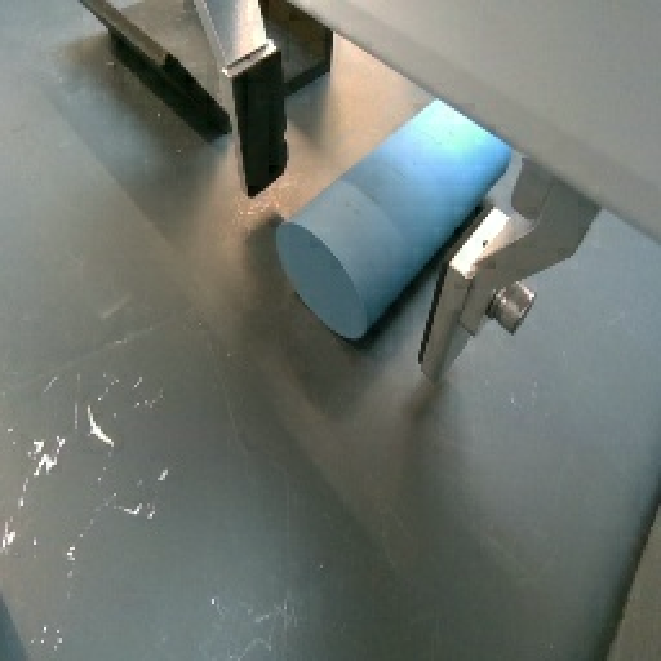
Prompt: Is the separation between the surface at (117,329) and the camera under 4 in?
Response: no

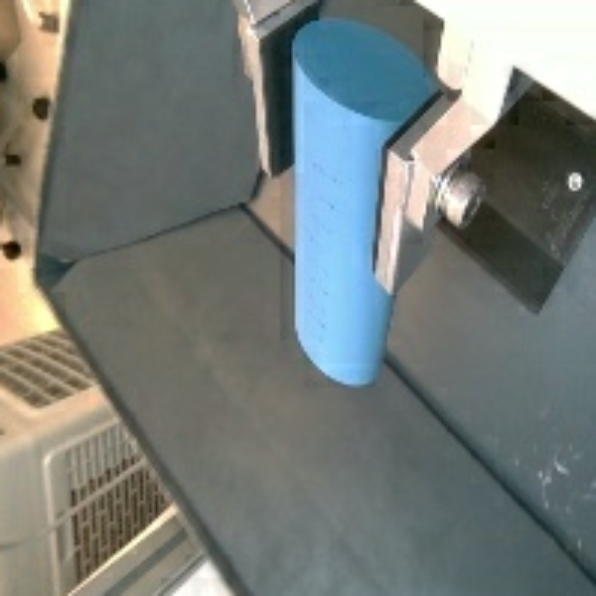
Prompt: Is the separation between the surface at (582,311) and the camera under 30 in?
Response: yes

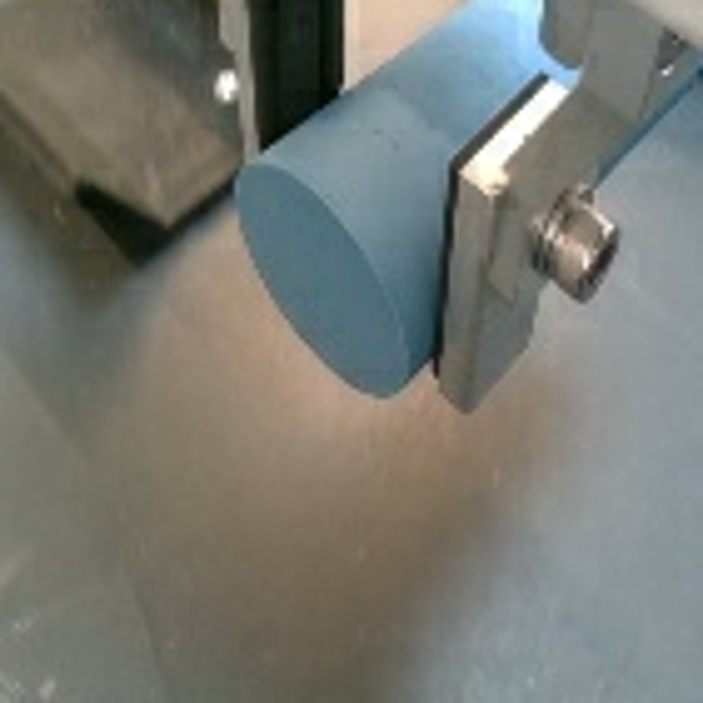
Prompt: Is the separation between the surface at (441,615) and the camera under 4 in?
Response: no

